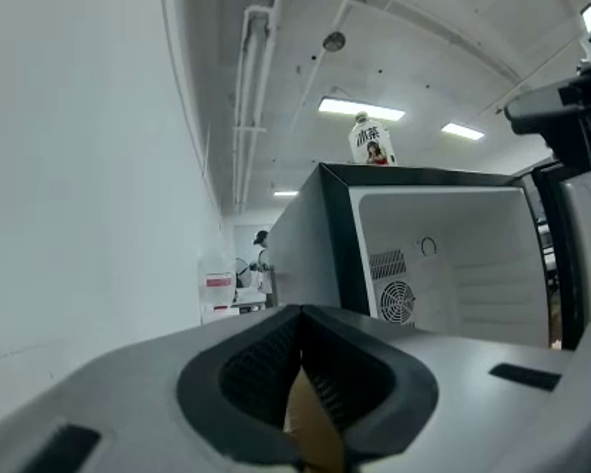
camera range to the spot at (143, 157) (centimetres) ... 62.9
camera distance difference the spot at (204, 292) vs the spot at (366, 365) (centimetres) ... 150.8
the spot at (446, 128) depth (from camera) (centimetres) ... 277.7
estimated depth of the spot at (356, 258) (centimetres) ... 15.5
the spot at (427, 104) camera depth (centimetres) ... 315.3
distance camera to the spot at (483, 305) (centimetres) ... 35.6
